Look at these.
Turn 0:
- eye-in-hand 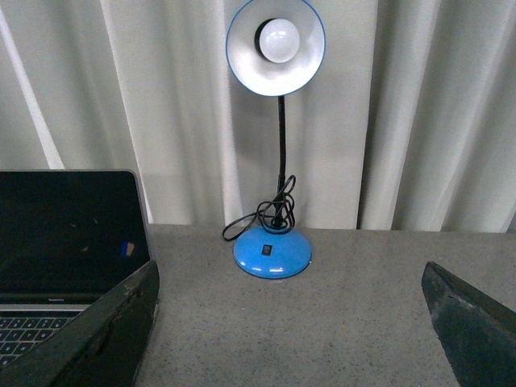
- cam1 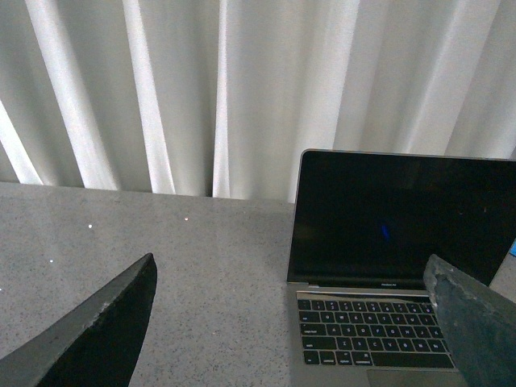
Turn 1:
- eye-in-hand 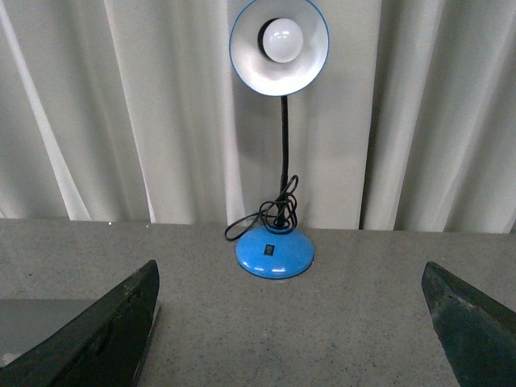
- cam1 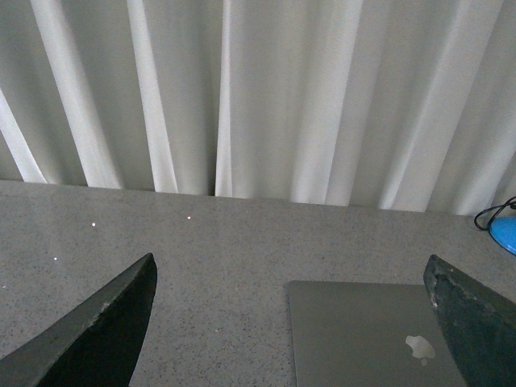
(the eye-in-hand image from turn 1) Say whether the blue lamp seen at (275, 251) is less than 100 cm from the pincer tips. Yes.
